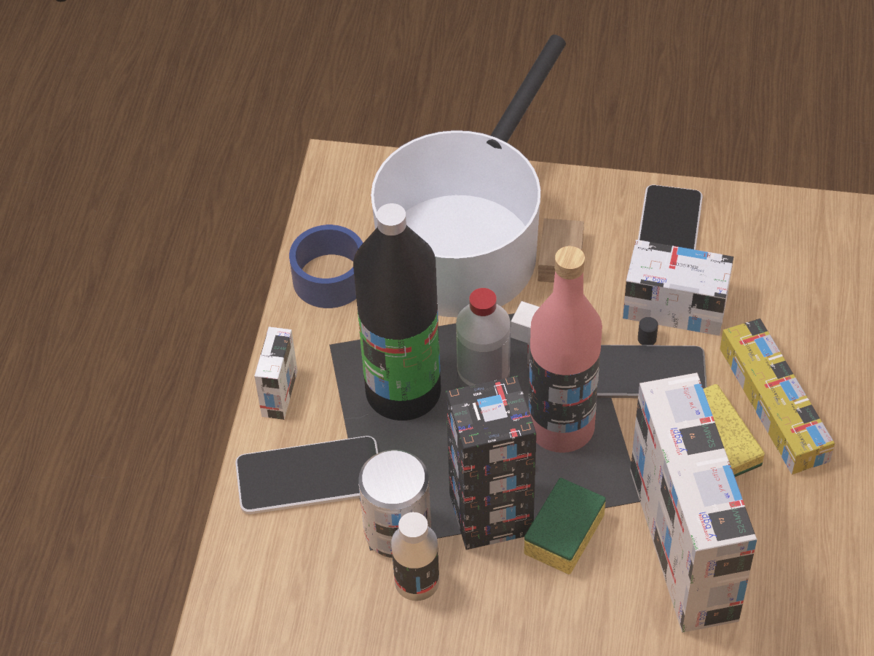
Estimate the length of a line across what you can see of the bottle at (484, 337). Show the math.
True size ≈ 6.0 cm
Edge pixels: (457, 337), (510, 337)
Size in pixels = 510 − 457 = 53 px
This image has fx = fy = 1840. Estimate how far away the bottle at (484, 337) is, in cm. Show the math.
Distance = focal length × true size / size in pixels = 1840 × 6.0 / 53 = 208.3 cm
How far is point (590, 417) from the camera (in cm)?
205.0
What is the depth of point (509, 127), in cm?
223.0
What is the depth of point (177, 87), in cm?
351.3
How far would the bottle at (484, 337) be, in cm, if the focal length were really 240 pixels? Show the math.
Distance = focal length × true size / size in pixels = 240 × 6.0 / 53 = 27.2 cm
